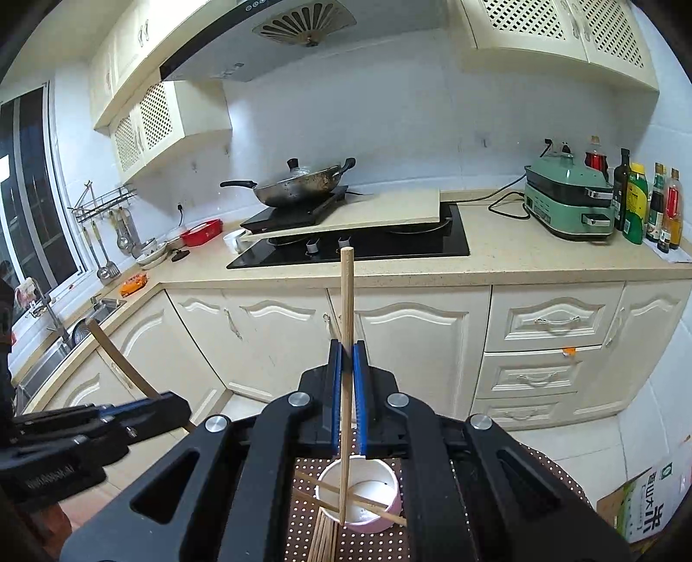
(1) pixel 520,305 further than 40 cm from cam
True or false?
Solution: True.
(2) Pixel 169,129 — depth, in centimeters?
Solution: 82.9 cm.
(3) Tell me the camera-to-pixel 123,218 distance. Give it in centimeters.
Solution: 114.6 cm.
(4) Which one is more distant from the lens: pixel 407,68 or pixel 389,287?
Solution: Pixel 407,68.
